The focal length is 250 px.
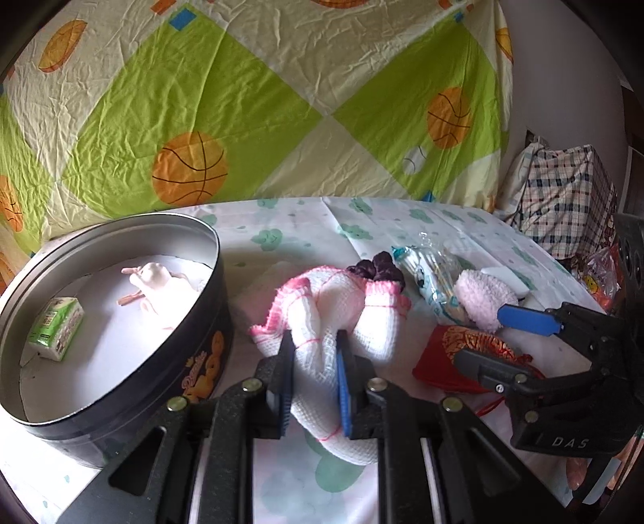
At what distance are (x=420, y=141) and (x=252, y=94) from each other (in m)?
0.35

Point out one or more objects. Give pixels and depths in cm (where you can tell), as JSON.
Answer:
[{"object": "small green packet", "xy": [56, 329]}, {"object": "cloud-print tablecloth", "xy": [290, 238], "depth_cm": 33.3}, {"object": "round black tin", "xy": [201, 363], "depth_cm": 13.2}, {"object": "pale pink soft toy", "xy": [155, 278], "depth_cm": 19.6}]

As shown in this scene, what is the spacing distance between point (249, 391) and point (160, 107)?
438 mm

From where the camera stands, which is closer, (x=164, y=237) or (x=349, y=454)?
(x=349, y=454)

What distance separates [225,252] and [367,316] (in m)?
0.24

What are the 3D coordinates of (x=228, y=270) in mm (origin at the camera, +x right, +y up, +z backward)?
(-100, 6, -270)

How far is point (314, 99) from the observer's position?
343mm

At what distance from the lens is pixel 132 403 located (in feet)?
0.27

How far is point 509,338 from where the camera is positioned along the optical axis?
0.19 metres

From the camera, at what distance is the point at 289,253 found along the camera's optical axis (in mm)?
303

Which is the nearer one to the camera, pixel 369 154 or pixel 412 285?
pixel 412 285

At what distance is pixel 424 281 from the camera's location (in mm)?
224

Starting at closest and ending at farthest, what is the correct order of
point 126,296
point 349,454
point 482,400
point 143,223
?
point 349,454 → point 482,400 → point 126,296 → point 143,223

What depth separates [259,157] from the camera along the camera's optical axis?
39.3cm

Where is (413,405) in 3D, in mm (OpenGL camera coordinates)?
(32, -42, -67)

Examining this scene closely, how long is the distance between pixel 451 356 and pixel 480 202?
1.915ft

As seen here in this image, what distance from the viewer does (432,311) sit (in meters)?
0.22

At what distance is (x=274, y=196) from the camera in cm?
46.0
